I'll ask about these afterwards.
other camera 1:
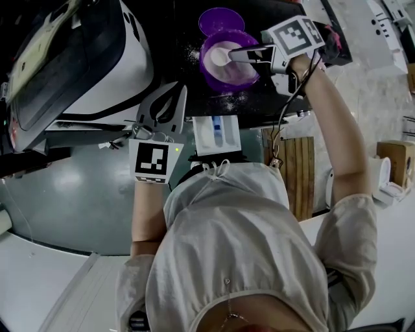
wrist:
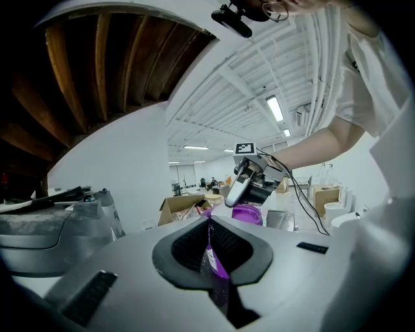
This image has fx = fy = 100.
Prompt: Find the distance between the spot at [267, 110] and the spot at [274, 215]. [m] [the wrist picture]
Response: 2.62

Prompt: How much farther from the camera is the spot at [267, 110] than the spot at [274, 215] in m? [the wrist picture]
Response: 1.64

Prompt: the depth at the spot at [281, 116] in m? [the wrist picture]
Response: 1.95

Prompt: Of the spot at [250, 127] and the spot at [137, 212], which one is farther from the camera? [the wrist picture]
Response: spot at [250, 127]

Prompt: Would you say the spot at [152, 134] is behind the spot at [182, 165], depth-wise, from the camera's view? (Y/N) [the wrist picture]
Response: N

